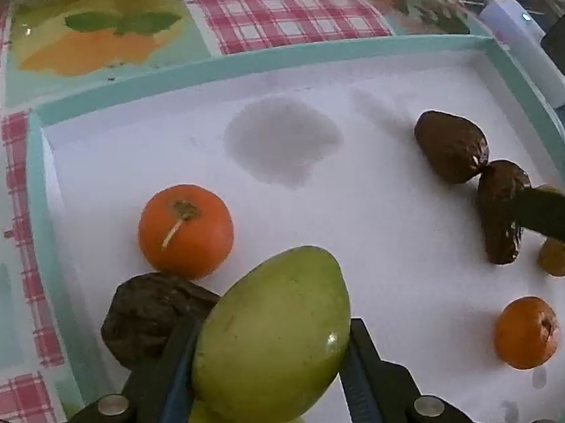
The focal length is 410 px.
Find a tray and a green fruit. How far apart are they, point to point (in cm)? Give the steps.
Tray: pixel (219, 125), depth ≈ 19.3 cm
Green fruit: pixel (271, 345), depth ≈ 9.4 cm
Difference across the image ≈ 7.9 cm
Depth difference = 19.3 − 9.4 = 9.9 cm
Straight-line distance = √(difference across the image² + depth difference²) = √(7.9² + 9.9²) = 12.7 cm
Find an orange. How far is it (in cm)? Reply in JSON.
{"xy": [527, 327], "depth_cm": 16.0}
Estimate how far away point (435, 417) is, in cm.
7.0
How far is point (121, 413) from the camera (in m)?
0.072
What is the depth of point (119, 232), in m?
0.163
